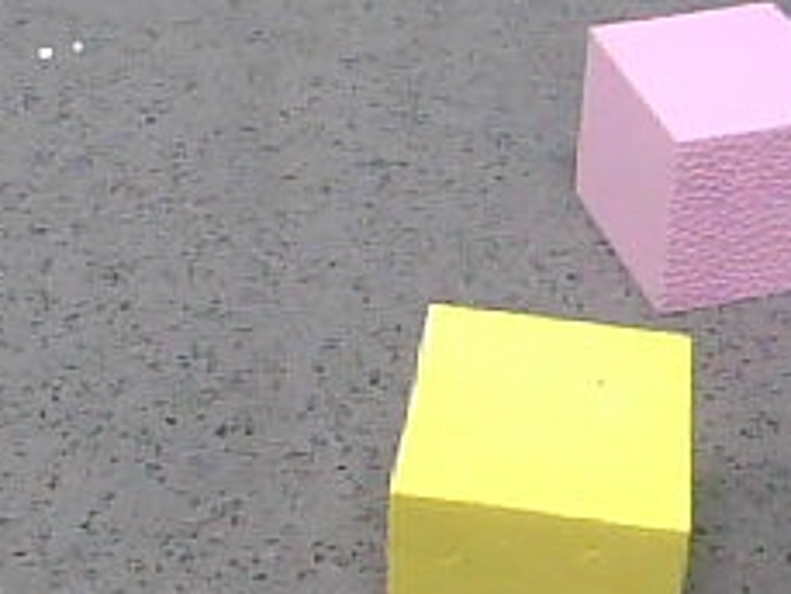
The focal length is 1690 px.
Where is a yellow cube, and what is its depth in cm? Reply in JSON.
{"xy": [544, 471], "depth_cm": 34.3}
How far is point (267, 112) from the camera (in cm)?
56.7
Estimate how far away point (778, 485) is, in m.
0.425
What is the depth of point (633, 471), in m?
0.343
